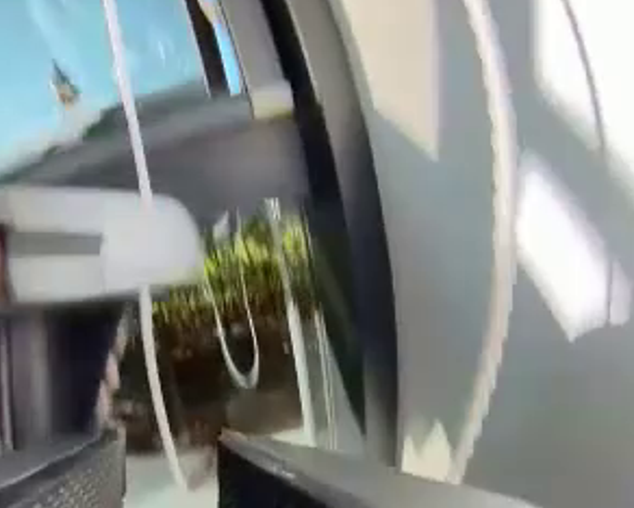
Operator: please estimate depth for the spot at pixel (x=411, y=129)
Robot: Close to 203 millimetres.
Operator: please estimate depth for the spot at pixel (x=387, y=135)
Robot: Close to 229 millimetres.
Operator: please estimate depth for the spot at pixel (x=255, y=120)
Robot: Close to 258 millimetres.
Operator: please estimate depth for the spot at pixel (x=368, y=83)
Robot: Close to 228 millimetres.
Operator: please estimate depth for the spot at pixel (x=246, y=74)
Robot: Close to 242 millimetres.
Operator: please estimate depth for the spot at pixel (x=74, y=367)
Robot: Close to 106 millimetres.
